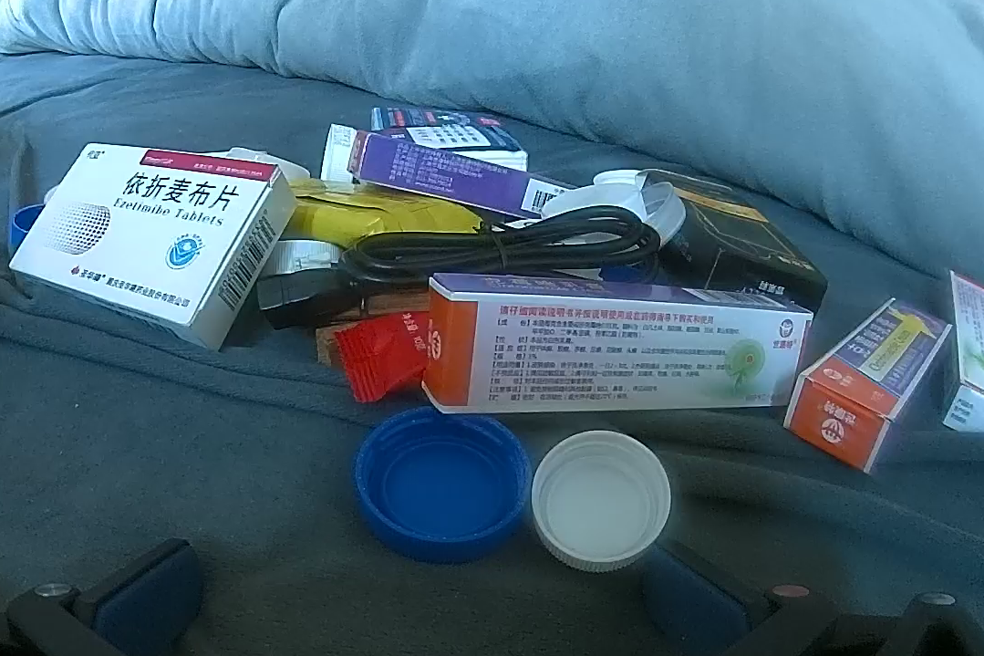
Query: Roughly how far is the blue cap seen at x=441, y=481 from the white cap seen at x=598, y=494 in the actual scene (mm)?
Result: 35
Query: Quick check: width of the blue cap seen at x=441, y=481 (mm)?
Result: 38
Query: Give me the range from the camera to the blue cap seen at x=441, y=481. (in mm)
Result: 154
